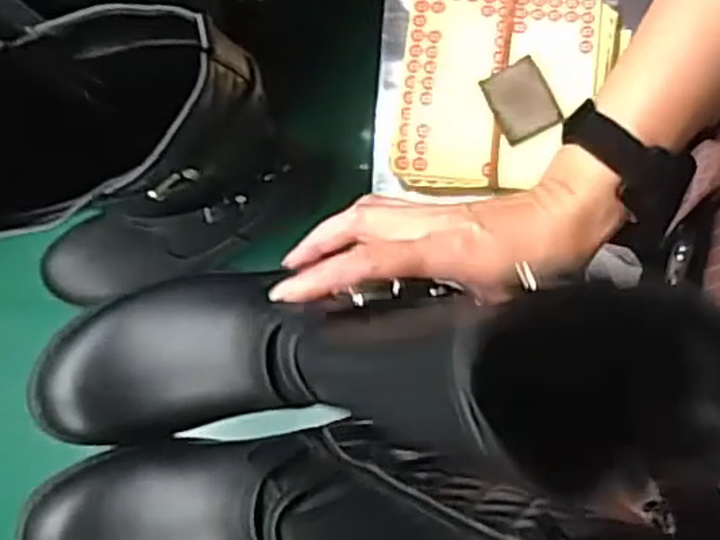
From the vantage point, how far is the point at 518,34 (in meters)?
0.67

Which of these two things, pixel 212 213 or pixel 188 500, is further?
pixel 212 213

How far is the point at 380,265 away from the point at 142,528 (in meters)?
0.16

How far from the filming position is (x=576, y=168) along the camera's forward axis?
410 mm

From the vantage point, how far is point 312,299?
1.282 feet

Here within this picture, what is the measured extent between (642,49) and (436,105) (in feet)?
0.86

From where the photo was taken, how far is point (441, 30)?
681mm

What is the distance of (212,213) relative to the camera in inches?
24.58

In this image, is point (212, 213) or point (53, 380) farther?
point (212, 213)

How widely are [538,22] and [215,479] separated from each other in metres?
0.46

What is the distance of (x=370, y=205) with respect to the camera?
429mm

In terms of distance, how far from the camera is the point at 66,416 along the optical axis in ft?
1.33

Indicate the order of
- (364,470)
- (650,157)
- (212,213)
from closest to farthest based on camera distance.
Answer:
(364,470)
(650,157)
(212,213)

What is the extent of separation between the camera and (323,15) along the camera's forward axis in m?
0.93

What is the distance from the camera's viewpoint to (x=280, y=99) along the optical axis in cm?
95.8

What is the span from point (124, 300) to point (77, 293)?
296 mm

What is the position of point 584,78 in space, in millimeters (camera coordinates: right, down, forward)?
(188, -160, 652)

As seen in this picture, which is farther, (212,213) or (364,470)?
(212,213)

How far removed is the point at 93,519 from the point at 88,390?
58 millimetres

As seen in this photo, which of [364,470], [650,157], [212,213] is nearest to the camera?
[364,470]

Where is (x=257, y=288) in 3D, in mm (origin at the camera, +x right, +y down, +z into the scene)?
(-48, 9, 414)

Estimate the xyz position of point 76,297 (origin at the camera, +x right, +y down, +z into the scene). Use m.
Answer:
(-0.221, 0.022, 0.701)

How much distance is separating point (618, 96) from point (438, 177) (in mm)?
250
